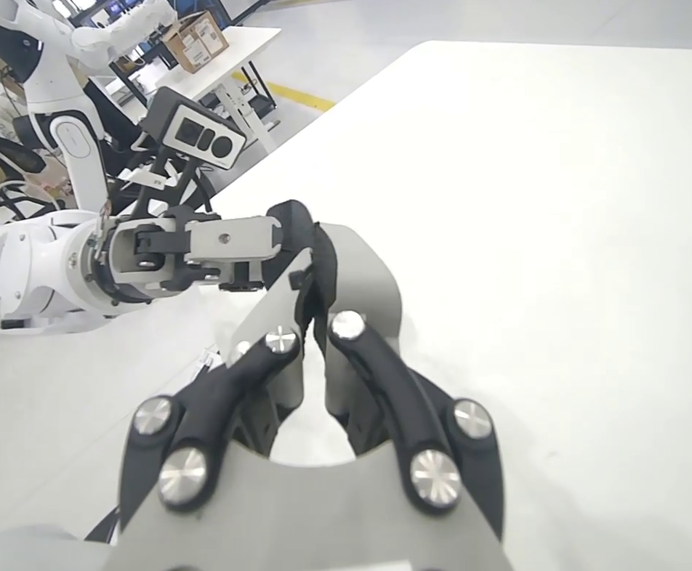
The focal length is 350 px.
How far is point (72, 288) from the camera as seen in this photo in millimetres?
228

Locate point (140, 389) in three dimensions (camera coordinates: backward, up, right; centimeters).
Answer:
(-135.5, -43.4, -86.8)

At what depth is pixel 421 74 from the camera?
0.532 m

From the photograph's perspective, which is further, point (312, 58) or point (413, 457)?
point (312, 58)

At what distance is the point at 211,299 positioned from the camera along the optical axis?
0.420 meters

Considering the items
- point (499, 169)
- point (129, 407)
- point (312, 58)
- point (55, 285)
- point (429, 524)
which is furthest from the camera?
point (312, 58)

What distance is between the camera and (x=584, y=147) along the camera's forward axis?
33.3cm

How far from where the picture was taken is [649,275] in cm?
25.4

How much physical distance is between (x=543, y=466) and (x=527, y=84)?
0.430 m

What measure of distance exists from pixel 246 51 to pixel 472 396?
162.7 centimetres

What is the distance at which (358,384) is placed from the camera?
0.277 ft

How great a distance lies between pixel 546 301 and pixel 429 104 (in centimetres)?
35.3

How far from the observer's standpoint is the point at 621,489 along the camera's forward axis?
0.205 metres

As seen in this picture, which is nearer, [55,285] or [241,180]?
[55,285]

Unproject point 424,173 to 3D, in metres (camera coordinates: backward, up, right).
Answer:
(-0.402, 0.141, 0.095)

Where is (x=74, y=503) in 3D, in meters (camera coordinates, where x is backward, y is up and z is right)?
(-1.193, -0.796, -1.001)

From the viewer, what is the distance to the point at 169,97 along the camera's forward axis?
197mm

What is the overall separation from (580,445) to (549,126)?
319 millimetres

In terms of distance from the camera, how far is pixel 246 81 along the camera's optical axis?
8.029ft

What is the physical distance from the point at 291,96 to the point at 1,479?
9.183 feet

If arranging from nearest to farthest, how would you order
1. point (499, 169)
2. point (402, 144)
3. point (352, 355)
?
point (352, 355) → point (499, 169) → point (402, 144)

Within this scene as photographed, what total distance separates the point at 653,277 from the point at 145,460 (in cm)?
32.0

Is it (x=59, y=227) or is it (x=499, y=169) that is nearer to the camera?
(x=59, y=227)
